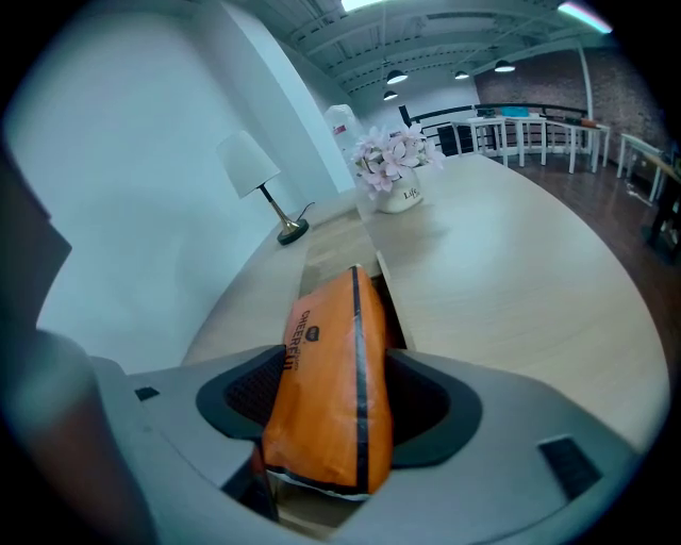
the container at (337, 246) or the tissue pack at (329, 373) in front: the tissue pack
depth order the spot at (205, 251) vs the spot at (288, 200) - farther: the spot at (288, 200)
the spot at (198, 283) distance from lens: 17.9 in
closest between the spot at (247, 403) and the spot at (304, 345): the spot at (247, 403)
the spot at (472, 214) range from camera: 10.0 in
